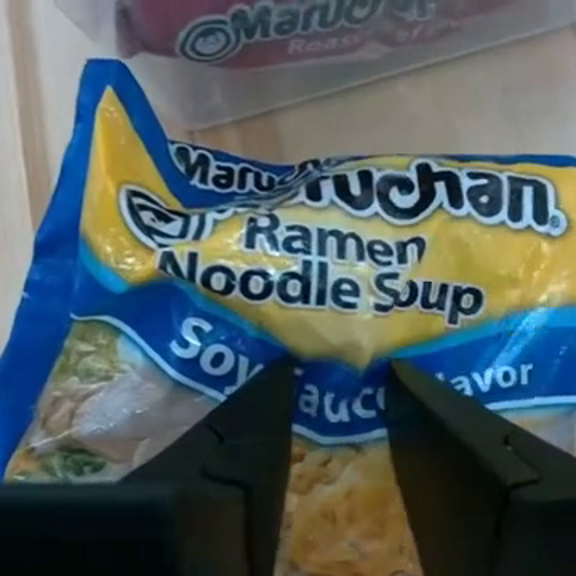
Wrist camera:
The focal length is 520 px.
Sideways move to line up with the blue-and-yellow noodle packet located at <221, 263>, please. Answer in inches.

left 0.9

